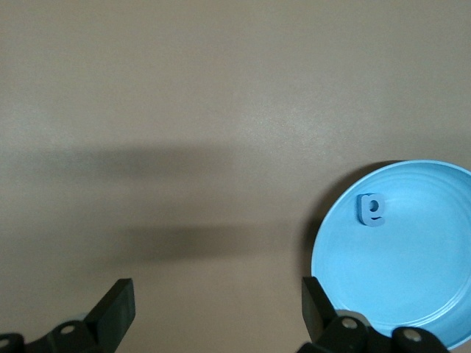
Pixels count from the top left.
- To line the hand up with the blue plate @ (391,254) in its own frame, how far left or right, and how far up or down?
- 17 centimetres right and 3 centimetres down.
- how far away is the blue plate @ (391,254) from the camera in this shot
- 29 centimetres.
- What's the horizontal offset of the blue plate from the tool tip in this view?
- 17 centimetres right.
